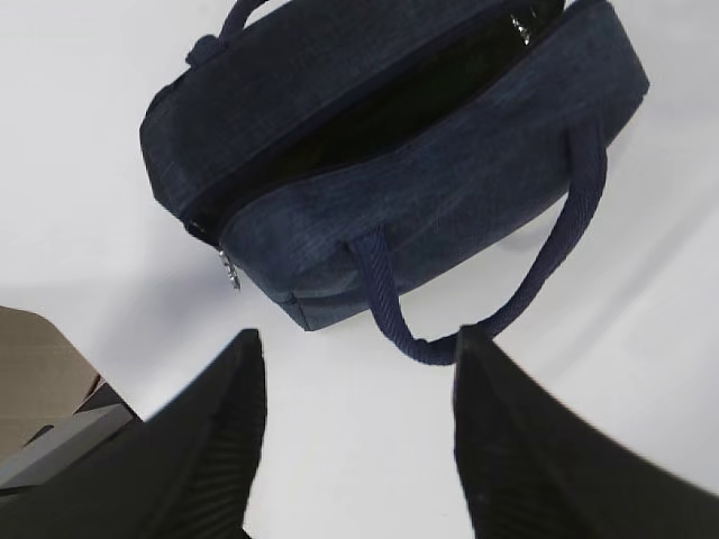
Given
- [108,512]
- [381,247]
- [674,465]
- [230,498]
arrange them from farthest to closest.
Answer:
[674,465] > [381,247] > [230,498] > [108,512]

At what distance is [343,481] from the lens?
39.8cm

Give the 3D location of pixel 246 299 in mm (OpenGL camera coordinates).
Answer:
(-89, -39, -426)

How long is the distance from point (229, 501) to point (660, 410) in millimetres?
381

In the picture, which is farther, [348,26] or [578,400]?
[578,400]

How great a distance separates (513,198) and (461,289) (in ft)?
0.54

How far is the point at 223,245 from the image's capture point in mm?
280

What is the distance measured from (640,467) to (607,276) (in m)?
0.36

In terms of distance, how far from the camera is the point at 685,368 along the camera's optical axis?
390 mm

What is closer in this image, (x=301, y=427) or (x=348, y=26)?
(x=348, y=26)

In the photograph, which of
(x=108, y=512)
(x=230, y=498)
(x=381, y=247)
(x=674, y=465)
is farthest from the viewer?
(x=674, y=465)

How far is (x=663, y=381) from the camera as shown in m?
0.39

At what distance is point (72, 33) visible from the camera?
474mm

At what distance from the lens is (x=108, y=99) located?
461 mm

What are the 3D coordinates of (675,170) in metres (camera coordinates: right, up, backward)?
(0.234, 0.058, -0.414)

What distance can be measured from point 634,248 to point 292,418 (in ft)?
0.92

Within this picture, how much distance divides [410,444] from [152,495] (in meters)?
0.36

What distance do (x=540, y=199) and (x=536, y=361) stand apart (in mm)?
177

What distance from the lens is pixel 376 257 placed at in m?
0.25

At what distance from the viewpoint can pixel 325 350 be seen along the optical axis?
1.359ft

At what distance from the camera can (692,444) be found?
1.252 ft

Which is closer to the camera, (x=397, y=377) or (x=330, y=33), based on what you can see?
(x=330, y=33)

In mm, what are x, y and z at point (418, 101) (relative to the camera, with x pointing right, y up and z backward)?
(27, 70, -263)
